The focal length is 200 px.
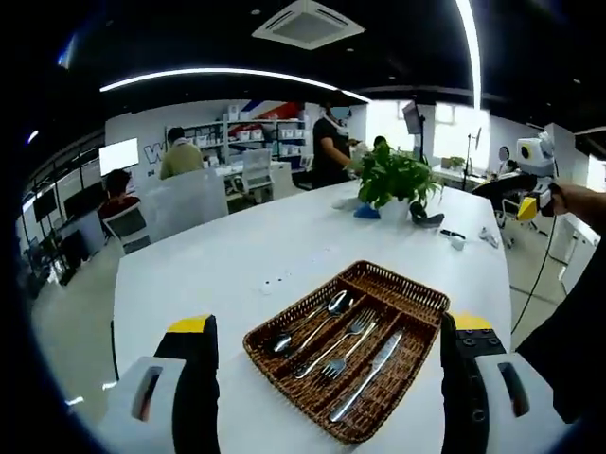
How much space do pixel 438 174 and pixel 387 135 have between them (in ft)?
8.89

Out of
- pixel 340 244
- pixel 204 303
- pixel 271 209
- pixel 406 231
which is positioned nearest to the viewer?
pixel 204 303

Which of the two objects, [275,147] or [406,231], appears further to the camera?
[275,147]

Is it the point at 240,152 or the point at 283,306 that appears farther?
the point at 240,152

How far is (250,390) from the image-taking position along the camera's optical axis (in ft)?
0.77

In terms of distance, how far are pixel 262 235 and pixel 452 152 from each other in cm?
512.1

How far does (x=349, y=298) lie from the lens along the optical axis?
409mm

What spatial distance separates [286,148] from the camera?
484.1cm

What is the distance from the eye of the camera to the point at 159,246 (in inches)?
25.52

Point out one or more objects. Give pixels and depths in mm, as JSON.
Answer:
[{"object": "potted plant", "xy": [397, 181], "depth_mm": 689}, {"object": "brown wicker tray", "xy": [404, 286], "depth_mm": 429}]

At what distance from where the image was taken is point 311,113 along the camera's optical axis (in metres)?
5.32

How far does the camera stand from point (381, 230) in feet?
2.54

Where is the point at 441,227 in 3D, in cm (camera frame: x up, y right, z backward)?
(2.6, 55.2, -80.2)

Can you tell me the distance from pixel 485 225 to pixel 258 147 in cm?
532.6

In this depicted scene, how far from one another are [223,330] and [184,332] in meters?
0.33

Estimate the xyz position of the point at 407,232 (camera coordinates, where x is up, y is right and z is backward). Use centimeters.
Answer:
(0.4, 35.0, -76.1)

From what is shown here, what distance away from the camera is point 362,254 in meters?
0.62

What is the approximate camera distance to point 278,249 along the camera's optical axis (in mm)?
647
